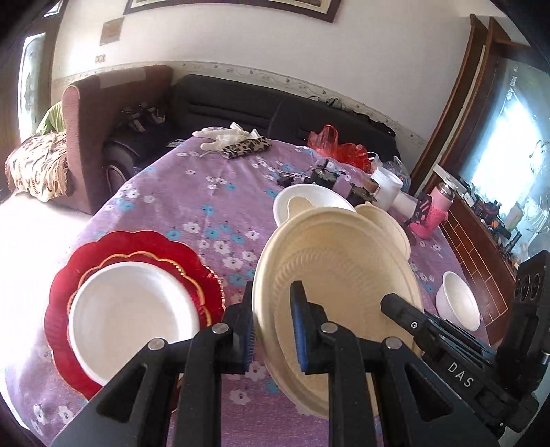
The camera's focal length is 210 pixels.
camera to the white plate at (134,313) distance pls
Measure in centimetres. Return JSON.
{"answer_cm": 17.7}
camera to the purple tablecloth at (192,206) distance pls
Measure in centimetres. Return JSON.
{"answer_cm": 33.3}
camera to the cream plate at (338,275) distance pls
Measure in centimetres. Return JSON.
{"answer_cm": 15.3}
